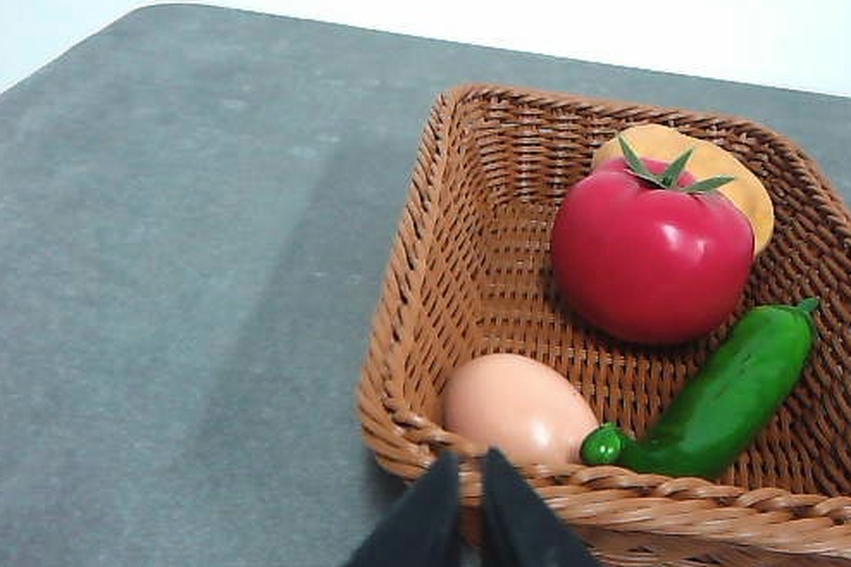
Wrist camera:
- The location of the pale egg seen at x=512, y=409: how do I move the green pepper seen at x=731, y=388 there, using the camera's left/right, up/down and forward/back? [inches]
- Left: 3.1 in, down: 0.1 in and back: 1.4 in
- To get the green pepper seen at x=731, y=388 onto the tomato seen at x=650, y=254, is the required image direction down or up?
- Up
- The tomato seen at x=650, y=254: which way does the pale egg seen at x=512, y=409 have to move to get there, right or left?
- Right
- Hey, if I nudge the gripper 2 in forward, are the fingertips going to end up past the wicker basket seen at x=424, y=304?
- Nope
